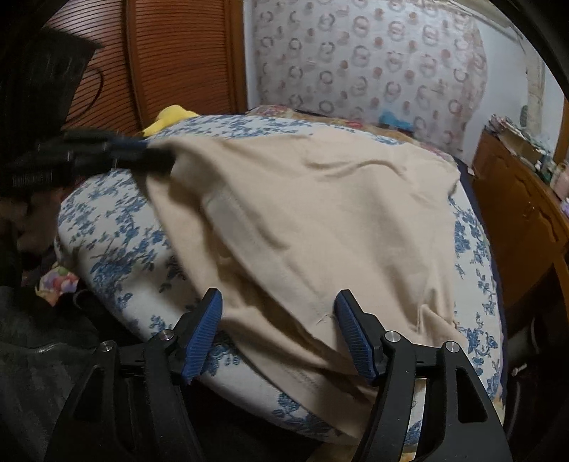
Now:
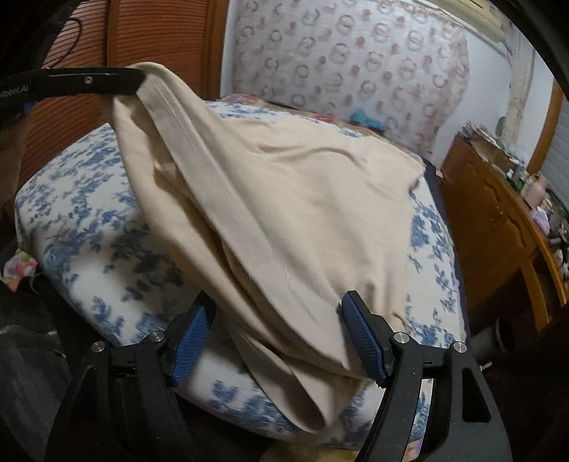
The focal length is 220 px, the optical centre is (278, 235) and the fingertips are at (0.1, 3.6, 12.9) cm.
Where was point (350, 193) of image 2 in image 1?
[394, 206]
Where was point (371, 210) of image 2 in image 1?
[416, 221]
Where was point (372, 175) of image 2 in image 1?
[414, 183]
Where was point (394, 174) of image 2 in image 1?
[434, 181]
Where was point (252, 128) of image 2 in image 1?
[295, 142]
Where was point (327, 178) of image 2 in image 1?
[375, 193]
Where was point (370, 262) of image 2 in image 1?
[427, 272]
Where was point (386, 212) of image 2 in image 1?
[430, 221]
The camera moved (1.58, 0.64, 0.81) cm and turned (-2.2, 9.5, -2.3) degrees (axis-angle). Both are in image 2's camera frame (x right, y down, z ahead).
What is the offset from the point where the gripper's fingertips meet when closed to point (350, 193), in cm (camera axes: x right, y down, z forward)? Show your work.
Same point in image 1: (394, 206)
Lens distortion: too large to triangulate
Estimated depth ≈ 18.2 cm
Right of the camera ≈ 6.3 cm
Down from the camera ≈ -3.7 cm
From the fingertips = (right, down, depth) − fingertips = (6.3, -3.7, 18.2) − (0.1, 3.6, 12.9) = (6.2, -7.3, 5.3) cm
Between the fingers? no
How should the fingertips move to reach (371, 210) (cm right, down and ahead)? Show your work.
Same point in image 1: (416, 221)
Lens distortion: too large to triangulate
Estimated depth ≈ 17.4 cm
Right of the camera ≈ 7.9 cm
Down from the camera ≈ -2.2 cm
From the fingertips = (right, down, depth) − fingertips = (7.9, -2.2, 17.4) − (0.1, 3.6, 12.9) = (7.8, -5.8, 4.5) cm
Between the fingers? no
